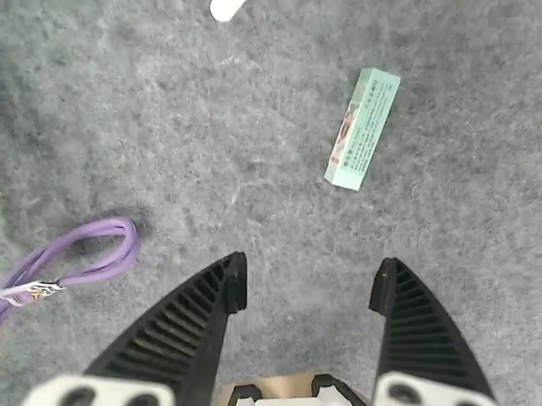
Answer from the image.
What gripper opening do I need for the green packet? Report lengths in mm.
21 mm or so.
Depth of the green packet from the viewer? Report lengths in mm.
Close to 192 mm.
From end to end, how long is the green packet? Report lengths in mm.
60 mm or so.
